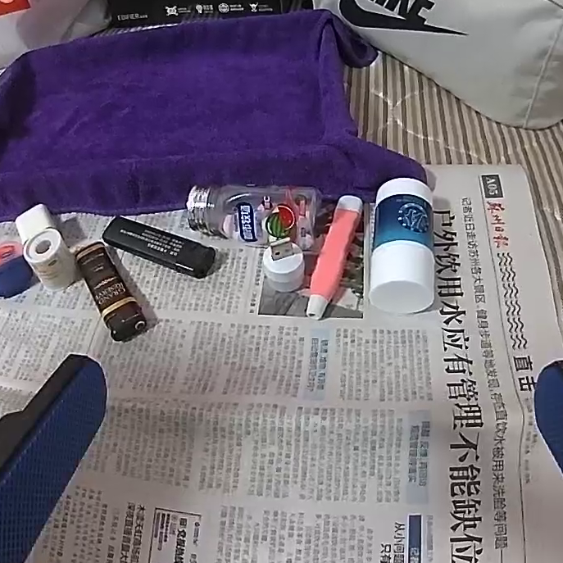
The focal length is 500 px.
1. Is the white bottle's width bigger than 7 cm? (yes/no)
No
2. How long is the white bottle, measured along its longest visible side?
8.1 cm
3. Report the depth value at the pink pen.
29.3 cm
